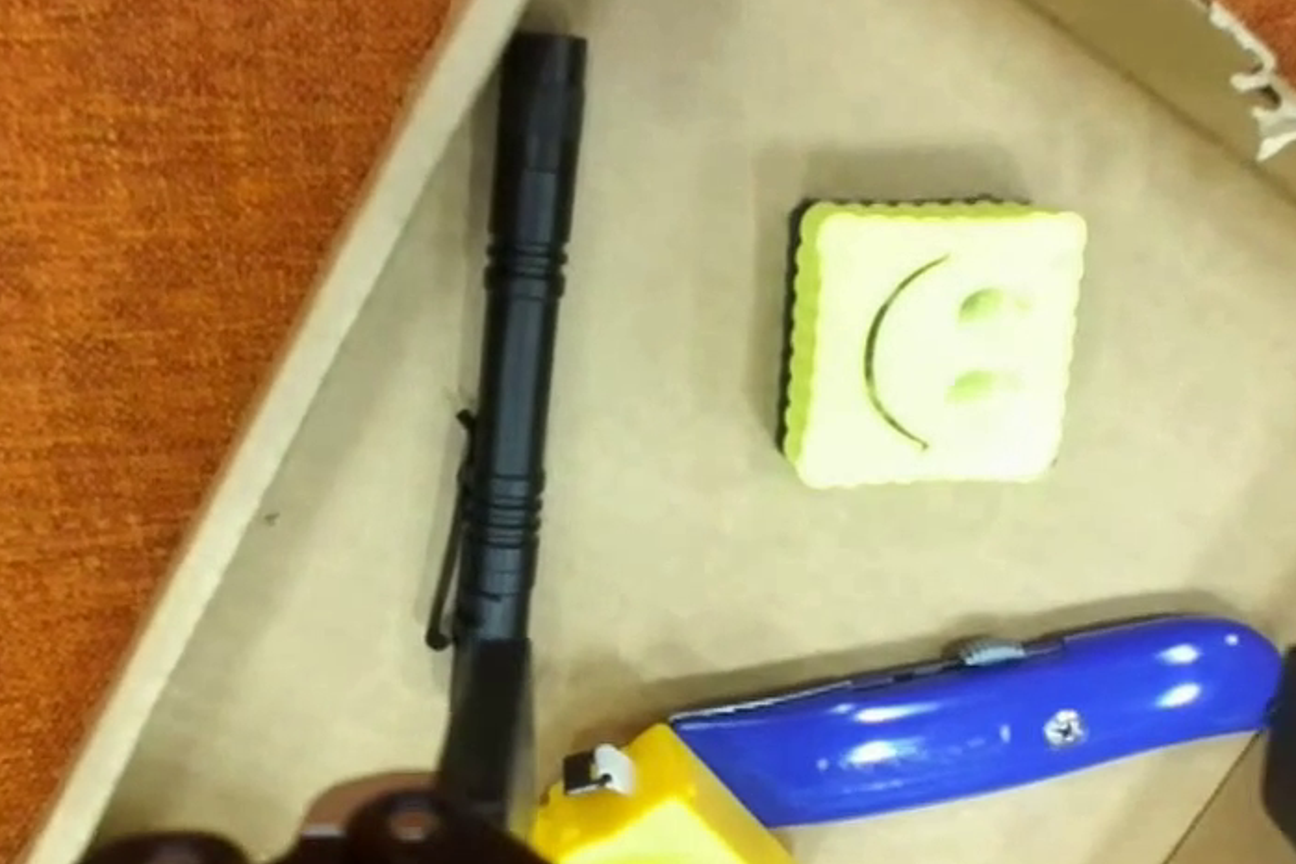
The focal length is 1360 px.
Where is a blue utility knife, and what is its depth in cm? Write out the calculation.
Location: (966, 725)
Endpoints: (720, 778), (1274, 648)
Size in pixels = √((1274 − 720)² + (778 − 648)²) = 569 px
Physical size ≈ 12.6 cm
Depth = focal length × physical size ÷ size in pixels = 1360 × 12.6 ÷ 569 = 30.1 cm
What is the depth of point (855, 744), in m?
0.288
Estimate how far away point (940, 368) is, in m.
0.253
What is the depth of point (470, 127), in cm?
25.2
